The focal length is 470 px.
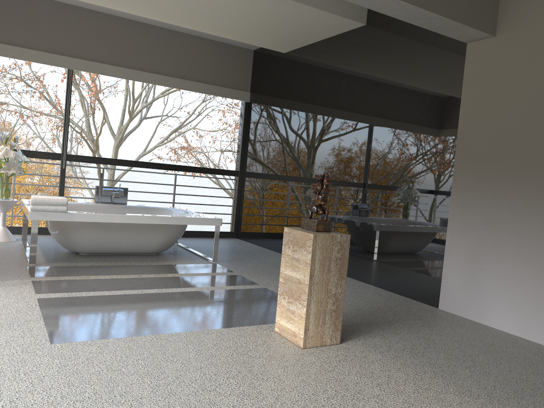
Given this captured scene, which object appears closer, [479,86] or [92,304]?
[92,304]

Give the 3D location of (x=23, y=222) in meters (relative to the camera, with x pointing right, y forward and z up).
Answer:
(-2.89, 5.49, -0.27)

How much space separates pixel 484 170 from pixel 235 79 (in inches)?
176

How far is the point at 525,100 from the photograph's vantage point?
3.57m

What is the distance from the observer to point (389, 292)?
460cm

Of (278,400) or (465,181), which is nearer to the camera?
(278,400)

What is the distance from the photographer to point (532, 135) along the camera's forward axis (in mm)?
3510

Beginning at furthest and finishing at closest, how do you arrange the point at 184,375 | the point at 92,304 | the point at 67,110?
the point at 67,110 > the point at 92,304 > the point at 184,375

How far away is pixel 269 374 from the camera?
2.41 meters

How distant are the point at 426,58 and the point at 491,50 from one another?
0.68 metres

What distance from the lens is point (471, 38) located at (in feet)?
12.8

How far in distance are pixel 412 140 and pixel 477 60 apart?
0.91 metres

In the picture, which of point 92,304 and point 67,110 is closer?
point 92,304

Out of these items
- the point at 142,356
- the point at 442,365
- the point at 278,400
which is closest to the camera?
the point at 278,400

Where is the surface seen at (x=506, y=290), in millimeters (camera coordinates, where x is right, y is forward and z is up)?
(1800, 3615, -699)

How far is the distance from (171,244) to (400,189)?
2.64 metres

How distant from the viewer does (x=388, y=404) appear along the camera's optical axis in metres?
2.20

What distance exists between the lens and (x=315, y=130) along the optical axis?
588cm

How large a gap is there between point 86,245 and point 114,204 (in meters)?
1.03

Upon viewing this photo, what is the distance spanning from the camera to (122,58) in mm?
6438

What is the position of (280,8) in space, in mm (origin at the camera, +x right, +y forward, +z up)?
(92, 4919, 1995)

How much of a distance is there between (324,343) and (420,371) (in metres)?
0.58

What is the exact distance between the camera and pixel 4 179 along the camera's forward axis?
5.42 meters
